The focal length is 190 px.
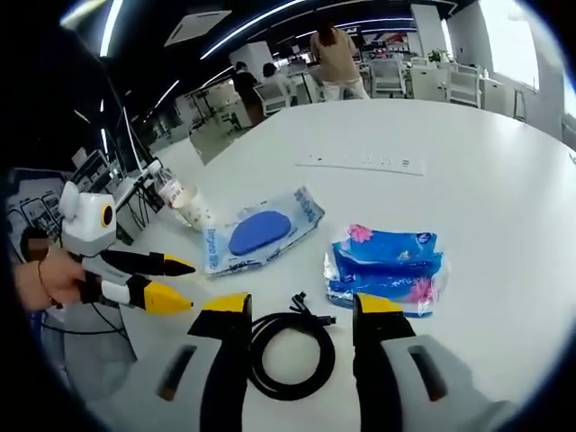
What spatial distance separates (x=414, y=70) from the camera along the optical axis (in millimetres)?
1736

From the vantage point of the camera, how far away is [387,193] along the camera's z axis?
11.55 inches

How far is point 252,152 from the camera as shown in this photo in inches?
24.21

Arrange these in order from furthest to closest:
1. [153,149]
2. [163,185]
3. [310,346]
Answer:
[153,149] → [163,185] → [310,346]

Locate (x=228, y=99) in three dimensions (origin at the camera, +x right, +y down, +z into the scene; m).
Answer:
(-1.684, -2.670, 3.801)

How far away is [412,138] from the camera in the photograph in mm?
396

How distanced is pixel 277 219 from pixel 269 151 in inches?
12.97

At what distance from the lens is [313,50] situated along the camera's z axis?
1.603m

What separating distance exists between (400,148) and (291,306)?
15.63 inches

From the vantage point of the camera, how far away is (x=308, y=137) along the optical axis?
1.842 ft

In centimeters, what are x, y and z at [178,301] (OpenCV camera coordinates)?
(-11.3, 8.7, 13.8)

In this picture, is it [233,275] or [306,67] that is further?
[306,67]

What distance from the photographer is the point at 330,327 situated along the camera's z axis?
178 mm

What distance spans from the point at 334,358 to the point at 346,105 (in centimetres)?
87.5

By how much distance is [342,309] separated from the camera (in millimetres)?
190

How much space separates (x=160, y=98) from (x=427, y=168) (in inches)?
220.22

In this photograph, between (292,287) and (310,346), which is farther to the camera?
(292,287)

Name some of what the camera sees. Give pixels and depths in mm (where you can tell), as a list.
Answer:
- blue tissue pack (387, 265): 182 mm
- clear bottle (171, 191)
- coiled black cable (290, 353)
- paper cup (193, 209): 333 mm
- thin white strip (360, 162): 381 mm
- person (337, 49): 1443 mm
